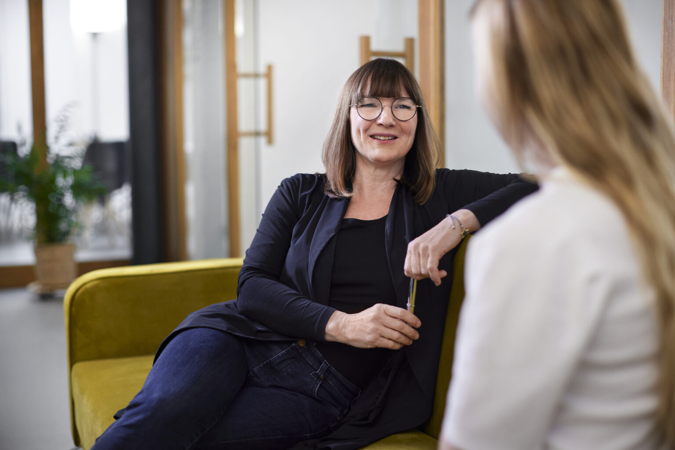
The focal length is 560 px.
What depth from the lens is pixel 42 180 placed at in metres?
4.33

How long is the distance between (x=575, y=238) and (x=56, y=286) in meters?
4.66

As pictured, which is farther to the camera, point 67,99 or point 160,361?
point 67,99

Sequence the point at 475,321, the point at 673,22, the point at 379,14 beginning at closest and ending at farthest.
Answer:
1. the point at 475,321
2. the point at 673,22
3. the point at 379,14

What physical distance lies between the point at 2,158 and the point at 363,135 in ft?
14.1

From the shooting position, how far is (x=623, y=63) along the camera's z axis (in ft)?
1.94

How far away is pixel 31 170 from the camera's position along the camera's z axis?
4.33 meters

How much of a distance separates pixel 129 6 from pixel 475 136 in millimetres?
4202

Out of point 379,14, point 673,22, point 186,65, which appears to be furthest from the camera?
point 186,65

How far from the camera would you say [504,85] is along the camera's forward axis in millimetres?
602

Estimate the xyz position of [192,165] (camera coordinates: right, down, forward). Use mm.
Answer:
(-1135, -462, 4391)

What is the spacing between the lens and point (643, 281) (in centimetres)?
53

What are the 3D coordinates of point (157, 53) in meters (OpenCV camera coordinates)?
(-1.61, -1.53, 5.04)

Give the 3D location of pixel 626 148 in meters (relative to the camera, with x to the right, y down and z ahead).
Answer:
(0.30, -0.08, 0.58)

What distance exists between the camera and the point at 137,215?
5.07m

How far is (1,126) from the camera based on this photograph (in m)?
4.86

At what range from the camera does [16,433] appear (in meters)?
2.12

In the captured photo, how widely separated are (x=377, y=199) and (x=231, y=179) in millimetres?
2339

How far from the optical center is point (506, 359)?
53 centimetres

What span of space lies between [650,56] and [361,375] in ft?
3.15

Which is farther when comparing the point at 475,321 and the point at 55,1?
the point at 55,1

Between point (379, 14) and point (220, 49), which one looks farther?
point (220, 49)

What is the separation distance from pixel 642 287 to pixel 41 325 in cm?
393
